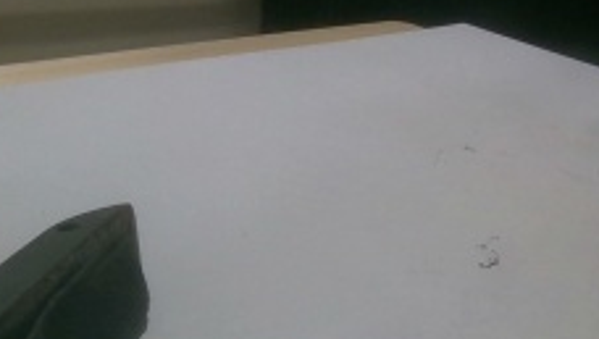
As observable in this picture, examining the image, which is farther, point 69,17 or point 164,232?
point 69,17

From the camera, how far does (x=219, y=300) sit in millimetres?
223

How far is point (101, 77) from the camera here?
41.8cm

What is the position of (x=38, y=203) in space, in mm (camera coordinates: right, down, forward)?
(-120, 16, 273)

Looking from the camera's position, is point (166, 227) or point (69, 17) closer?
point (166, 227)

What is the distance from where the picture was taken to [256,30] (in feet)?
6.570

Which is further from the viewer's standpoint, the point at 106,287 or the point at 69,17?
the point at 69,17

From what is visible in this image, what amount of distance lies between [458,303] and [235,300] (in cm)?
9.2

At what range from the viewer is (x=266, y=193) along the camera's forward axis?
0.980ft

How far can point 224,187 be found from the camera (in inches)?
11.77

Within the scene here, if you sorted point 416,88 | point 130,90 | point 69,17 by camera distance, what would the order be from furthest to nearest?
1. point 69,17
2. point 416,88
3. point 130,90

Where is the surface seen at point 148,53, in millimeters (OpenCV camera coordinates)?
(-140, -108, 551)

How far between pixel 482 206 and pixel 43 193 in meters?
0.223

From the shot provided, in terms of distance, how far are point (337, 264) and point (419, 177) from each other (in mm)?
104

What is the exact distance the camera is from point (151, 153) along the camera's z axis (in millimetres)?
326

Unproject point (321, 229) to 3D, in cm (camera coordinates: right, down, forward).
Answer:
(1.1, 2.9, 27.2)

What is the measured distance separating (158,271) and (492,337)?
0.136 meters

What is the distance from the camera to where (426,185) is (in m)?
0.322

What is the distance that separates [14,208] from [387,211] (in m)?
0.175

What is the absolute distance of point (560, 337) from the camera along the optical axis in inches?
8.57

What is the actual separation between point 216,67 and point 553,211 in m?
0.276

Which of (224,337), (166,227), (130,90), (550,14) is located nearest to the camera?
(224,337)

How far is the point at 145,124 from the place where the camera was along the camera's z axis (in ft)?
1.172
